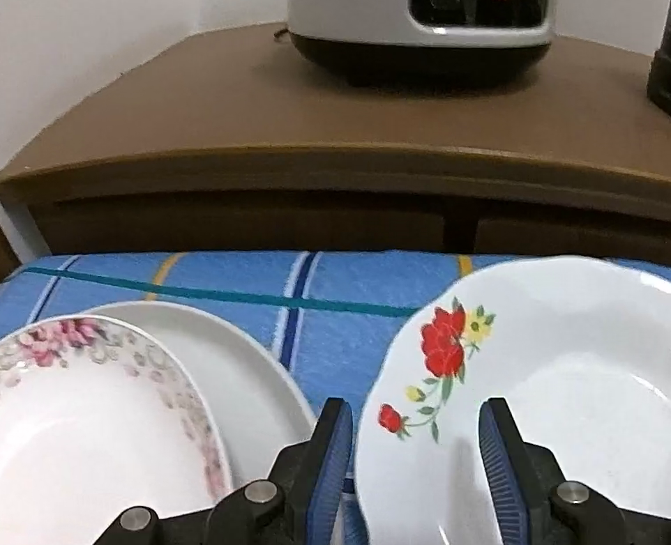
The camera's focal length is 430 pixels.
Question: Depth reading at the blue checked cloth at x=338, y=300? Measure in metres. Leave out the unit.
Answer: 0.197

Question: For this image, is the camera closer to the red-flowered plate at x=582, y=433 or not, when compared with the spot at x=74, y=123?
Answer: Yes

Question: Say how far the spot at x=252, y=148 is from the red-flowered plate at x=582, y=433. Measure in metres. Leave out the unit.
Answer: 0.211

Question: How far from the camera would you say the spot at x=246, y=125 is? Measure in metres. Leave out the unit.
Answer: 0.251

Question: Which of the spot at x=624, y=382 or the spot at x=170, y=162 is the shorter distance from the camera?
Answer: spot at x=624, y=382

Question: Distance from camera: which is greater, the spot at x=252, y=148 or the spot at x=275, y=408?
Answer: spot at x=252, y=148

Question: So how far away from us is the spot at x=655, y=24 in this picture? Measure in metres. Leave out the unit.
Answer: 0.401

